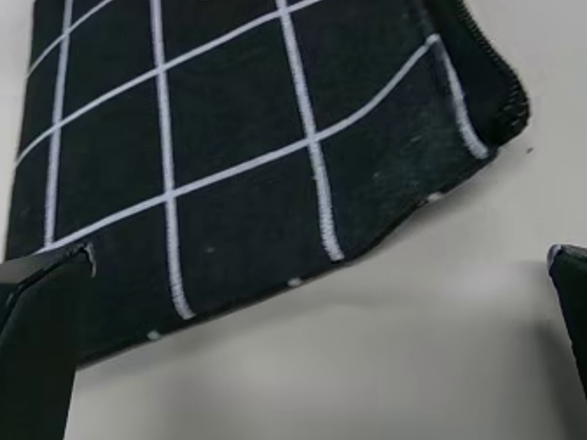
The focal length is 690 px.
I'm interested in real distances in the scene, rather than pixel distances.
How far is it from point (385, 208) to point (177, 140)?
2.28 inches

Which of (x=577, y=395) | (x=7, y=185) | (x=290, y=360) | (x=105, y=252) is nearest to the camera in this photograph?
(x=577, y=395)

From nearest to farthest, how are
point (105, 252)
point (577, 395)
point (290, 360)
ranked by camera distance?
point (577, 395), point (290, 360), point (105, 252)

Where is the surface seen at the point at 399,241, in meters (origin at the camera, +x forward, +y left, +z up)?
(0.130, -0.020, -0.004)

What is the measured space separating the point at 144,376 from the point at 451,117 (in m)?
0.079

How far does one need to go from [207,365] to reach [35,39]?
145mm

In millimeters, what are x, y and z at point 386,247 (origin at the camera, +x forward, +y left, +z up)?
(130, -17, -5)

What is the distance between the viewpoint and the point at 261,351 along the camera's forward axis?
0.131m

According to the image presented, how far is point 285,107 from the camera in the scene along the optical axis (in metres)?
0.152

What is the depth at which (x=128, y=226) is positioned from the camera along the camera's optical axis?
157 millimetres

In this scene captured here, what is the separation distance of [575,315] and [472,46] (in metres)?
0.060

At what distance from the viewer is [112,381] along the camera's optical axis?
5.66 inches

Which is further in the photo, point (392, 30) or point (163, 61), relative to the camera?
point (163, 61)

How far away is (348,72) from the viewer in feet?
0.486

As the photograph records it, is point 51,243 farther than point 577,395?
Yes

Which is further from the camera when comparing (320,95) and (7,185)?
(7,185)

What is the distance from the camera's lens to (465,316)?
117mm

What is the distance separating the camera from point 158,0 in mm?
198

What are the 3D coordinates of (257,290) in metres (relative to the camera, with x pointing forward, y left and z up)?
(0.137, 0.007, -0.014)

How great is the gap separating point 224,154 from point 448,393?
7.2 centimetres

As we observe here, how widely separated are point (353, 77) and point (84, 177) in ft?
0.240

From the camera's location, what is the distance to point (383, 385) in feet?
0.385

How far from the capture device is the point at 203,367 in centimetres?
13.5
